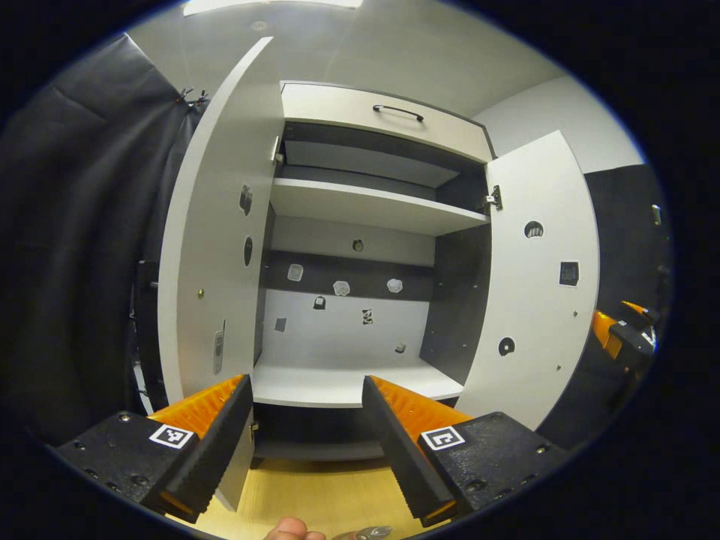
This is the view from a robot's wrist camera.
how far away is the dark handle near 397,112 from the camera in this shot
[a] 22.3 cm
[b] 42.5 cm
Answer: [b]
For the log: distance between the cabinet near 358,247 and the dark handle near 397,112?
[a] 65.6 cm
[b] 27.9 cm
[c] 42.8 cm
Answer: [c]
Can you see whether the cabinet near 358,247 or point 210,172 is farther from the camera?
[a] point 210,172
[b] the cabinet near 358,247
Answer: [b]
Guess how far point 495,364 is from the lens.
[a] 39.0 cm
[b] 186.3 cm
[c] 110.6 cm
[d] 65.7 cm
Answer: [a]
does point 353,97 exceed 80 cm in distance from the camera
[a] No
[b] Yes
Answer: [a]
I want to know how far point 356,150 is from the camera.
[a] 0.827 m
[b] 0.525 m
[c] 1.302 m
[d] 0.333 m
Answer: [b]
